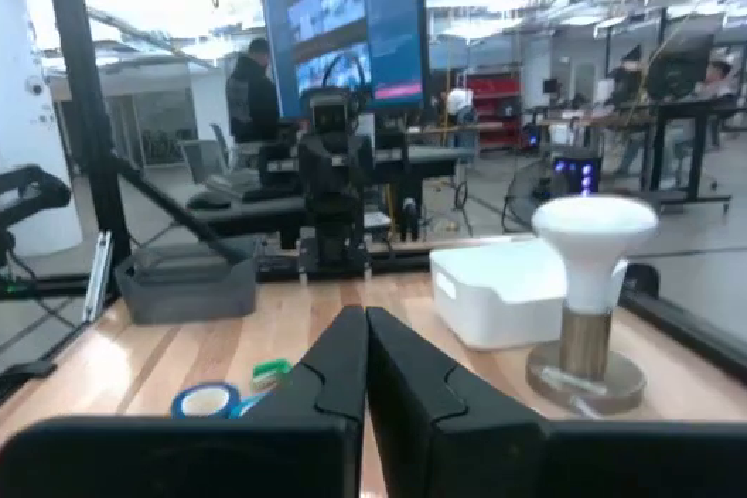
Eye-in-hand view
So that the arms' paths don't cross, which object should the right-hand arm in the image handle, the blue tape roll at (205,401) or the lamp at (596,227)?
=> The lamp
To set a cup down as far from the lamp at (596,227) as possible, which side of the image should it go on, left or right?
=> Left
